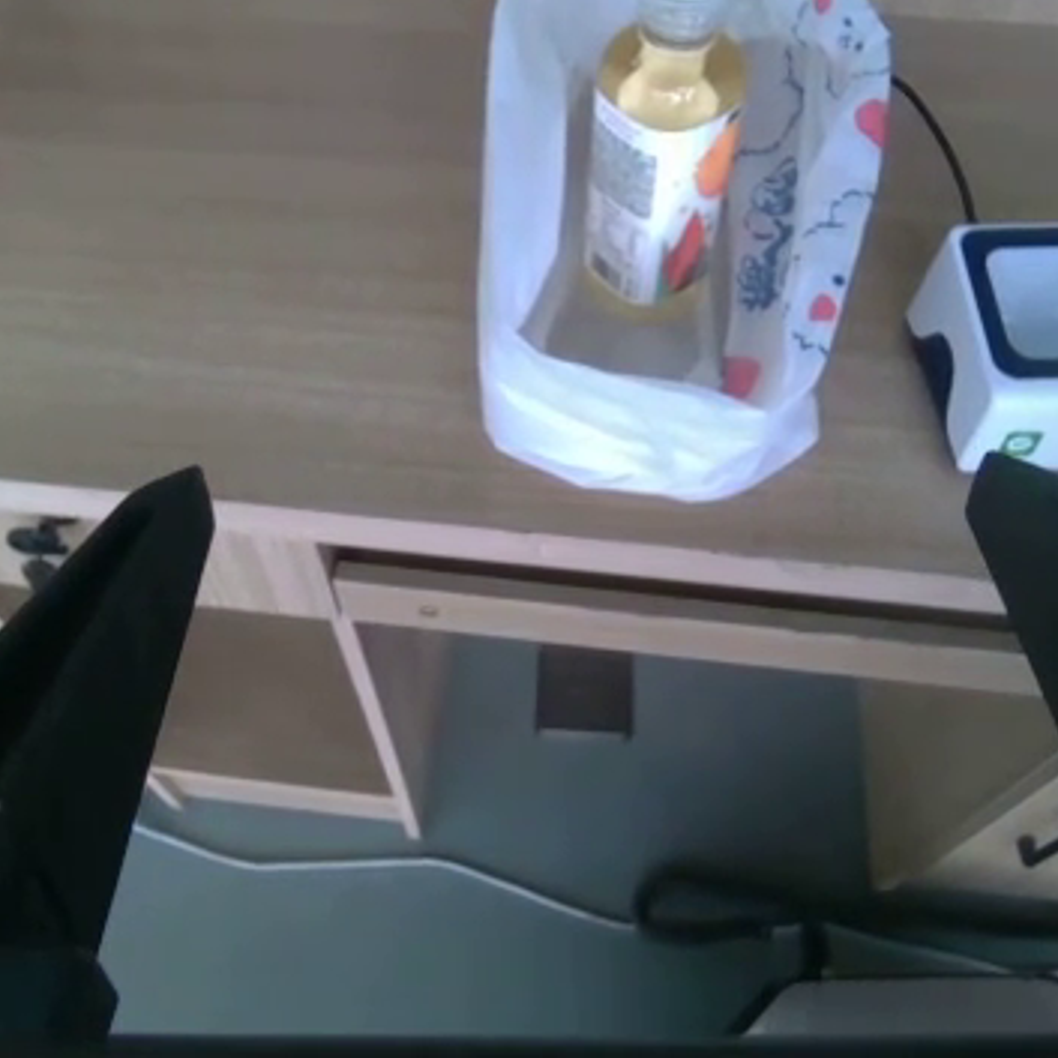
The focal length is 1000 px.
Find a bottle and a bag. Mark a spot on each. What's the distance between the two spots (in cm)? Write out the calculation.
Bottle: pixel (669, 82), depth ≈ 41.8 cm
Bag: pixel (630, 433), depth ≈ 40.3 cm
Offset across the image ≈ 15.2 cm
Depth offset = 41.8 − 40.3 = 1.5 cm
Total distance = √(offset across the image² + depth offset²) = √(15.2² + 1.5²) = 15.3 cm
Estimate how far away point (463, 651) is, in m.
1.18
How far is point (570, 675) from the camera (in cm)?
114.4
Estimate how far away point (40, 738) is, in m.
0.09
